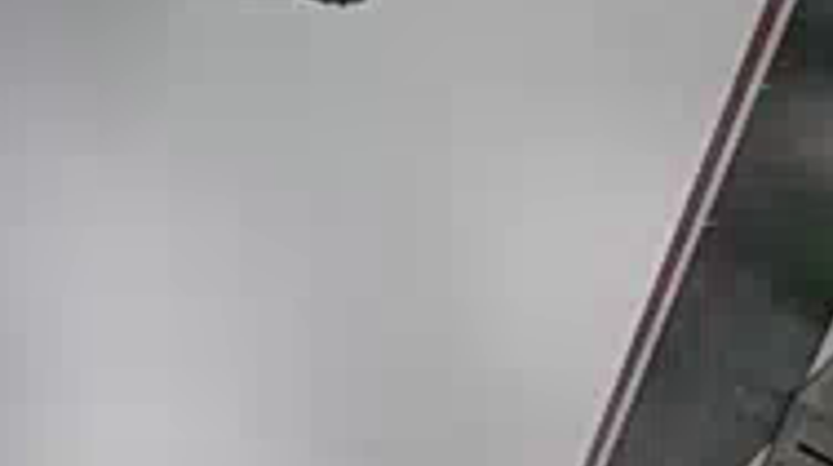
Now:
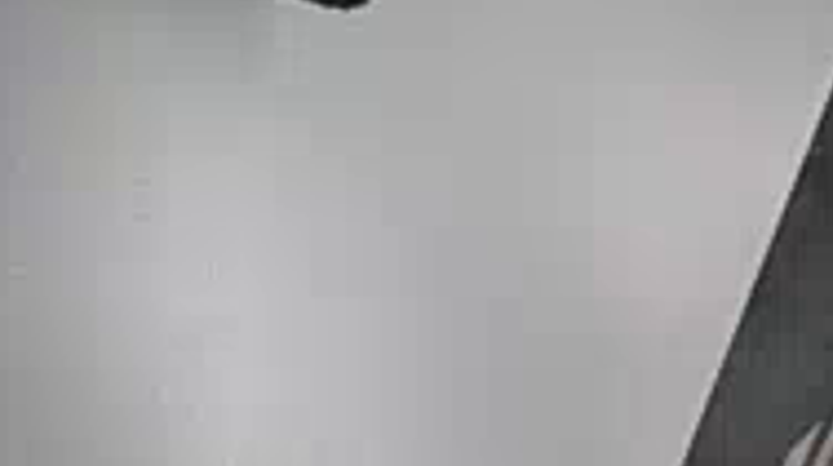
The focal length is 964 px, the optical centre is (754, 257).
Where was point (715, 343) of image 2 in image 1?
[585, 426]
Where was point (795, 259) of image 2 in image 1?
[694, 328]
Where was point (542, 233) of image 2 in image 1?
[408, 336]
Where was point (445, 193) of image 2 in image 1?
[315, 307]
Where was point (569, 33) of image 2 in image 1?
[431, 166]
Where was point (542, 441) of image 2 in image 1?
out of view
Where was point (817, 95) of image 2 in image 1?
[677, 198]
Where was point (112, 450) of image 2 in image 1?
out of view
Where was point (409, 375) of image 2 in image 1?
out of view
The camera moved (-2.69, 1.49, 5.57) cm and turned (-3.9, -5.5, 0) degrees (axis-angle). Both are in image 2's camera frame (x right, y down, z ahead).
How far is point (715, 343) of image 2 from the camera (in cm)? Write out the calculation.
In image 1: (585, 426)
Lens distortion: small
With the camera's turn undone = (585, 426) rotated by (3.9, 5.5, 0) degrees = (680, 357)
Disparity in x = 680 − 715 = -35 px
Pixels from centre = 680 − 754 = -74 px
Depth = (focal length × move right − pixels from centre × move ahead) ÷ disparity = (964 × (-2.69) − (-74) × 5.57) ÷ (-35) = (-2593.16 − (-412.18)) ÷ (-35) = -2180.98 ÷ (-35) = 62.3 cm
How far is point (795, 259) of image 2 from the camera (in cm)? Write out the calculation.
In image 1: (694, 328)
Lens distortion: small
With the camera's turn undone = (694, 328) rotated by (3.9, 5.5, 0) degrees = (787, 262)
Disparity in x = 787 − 795 = -8 px, too small to triangulate
Depth by eye ≈ 376.0 cm
